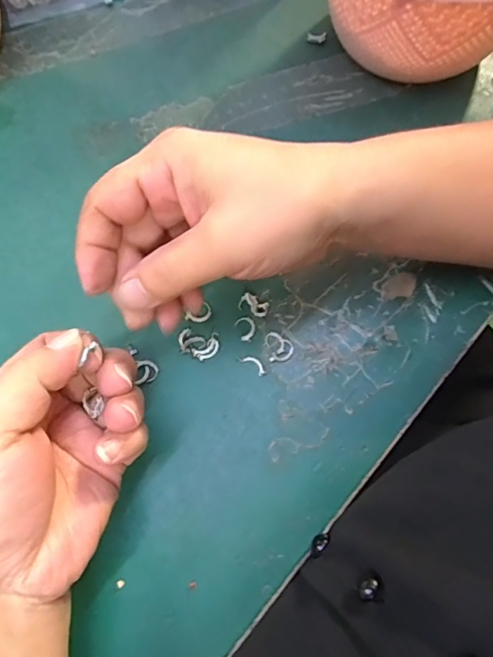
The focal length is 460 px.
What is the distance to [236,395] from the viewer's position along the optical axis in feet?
0.806

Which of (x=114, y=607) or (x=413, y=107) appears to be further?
(x=413, y=107)

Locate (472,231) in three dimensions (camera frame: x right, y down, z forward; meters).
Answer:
(0.100, -0.043, 0.206)

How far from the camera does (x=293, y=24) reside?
0.320 meters

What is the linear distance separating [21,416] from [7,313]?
4.75 inches

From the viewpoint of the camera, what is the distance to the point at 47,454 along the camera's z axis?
0.179 metres

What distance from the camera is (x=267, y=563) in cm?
22.0

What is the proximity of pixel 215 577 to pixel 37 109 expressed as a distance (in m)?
0.304

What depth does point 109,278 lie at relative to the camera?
0.666 feet

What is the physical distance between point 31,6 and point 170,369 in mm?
287

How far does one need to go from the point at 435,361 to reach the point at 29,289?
0.235 metres

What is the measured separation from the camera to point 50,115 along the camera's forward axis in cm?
30.7

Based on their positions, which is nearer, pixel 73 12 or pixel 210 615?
pixel 210 615

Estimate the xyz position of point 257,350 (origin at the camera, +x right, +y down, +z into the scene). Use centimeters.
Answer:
(0.6, 1.2, 25.3)

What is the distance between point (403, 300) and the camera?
260 millimetres

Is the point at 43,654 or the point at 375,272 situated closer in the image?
the point at 43,654

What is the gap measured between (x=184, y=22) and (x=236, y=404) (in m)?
0.267

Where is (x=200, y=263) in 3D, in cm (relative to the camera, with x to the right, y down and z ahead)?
(-1.8, -2.5, 18.0)

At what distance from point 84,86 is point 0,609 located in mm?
300

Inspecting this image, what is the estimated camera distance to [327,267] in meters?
0.268

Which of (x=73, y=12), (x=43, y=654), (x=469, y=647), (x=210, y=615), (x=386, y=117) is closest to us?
(x=469, y=647)

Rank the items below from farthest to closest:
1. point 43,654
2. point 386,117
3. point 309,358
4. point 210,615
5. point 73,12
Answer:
point 73,12, point 386,117, point 309,358, point 210,615, point 43,654

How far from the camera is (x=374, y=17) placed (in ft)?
0.827
